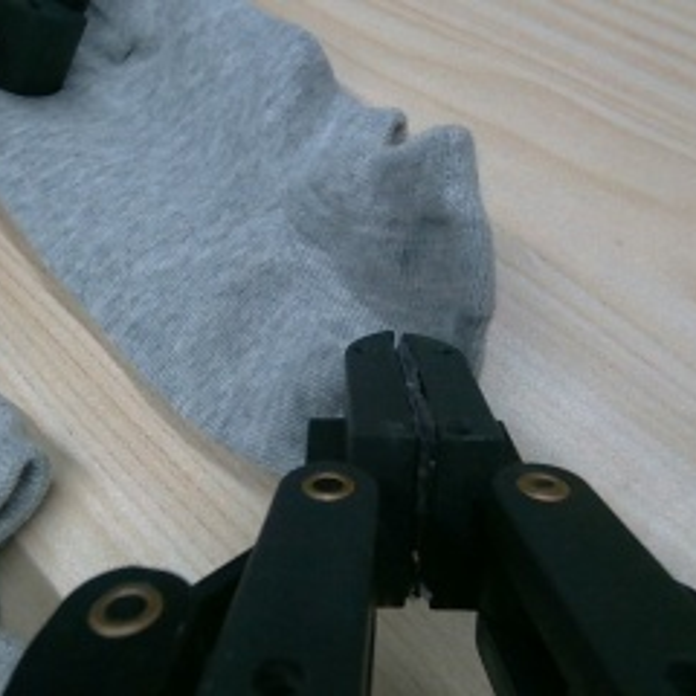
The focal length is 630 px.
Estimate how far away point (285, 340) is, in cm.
10.3
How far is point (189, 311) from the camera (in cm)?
11.0
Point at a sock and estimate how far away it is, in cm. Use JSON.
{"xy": [256, 230], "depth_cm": 12.1}
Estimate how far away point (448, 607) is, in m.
0.076
